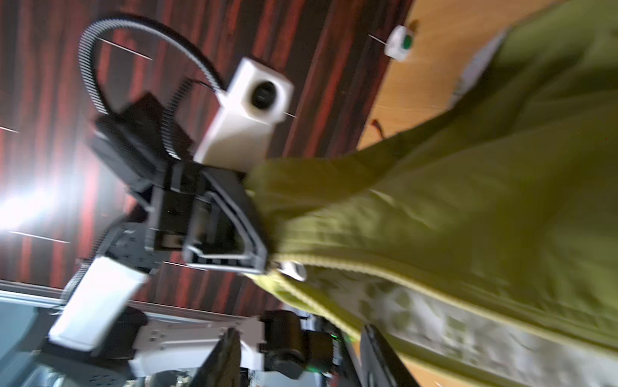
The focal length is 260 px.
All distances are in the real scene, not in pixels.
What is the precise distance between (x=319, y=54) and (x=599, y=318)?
62.8 centimetres

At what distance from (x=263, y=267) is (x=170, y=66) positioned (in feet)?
1.91

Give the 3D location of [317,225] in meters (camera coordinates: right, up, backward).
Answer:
(0.004, -0.015, -0.129)

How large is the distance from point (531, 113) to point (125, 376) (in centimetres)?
54.9

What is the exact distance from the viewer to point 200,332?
40.7cm

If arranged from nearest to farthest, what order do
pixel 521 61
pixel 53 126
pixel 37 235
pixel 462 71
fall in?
pixel 521 61 → pixel 462 71 → pixel 53 126 → pixel 37 235

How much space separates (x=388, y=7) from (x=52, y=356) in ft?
2.78

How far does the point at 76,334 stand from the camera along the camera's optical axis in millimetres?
294

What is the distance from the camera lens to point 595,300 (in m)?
0.11

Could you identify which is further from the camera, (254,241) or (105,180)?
(105,180)

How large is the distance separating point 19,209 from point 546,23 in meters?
0.97

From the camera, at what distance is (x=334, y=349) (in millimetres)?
456

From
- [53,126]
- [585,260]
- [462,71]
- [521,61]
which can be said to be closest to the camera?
[585,260]

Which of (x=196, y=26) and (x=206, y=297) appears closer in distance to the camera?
(x=196, y=26)

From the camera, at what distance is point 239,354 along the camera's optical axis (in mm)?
93

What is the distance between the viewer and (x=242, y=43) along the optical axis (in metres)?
0.57

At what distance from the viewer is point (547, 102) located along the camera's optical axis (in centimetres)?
22.3

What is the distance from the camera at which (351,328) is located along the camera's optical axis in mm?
129

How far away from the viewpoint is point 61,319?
28.5 cm

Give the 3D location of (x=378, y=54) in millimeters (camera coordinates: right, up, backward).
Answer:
(172, 326, -649)

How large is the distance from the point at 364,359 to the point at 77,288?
0.34 meters

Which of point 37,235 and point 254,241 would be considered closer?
point 254,241

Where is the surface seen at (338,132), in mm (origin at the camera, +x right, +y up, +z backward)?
(79, 153, -688)
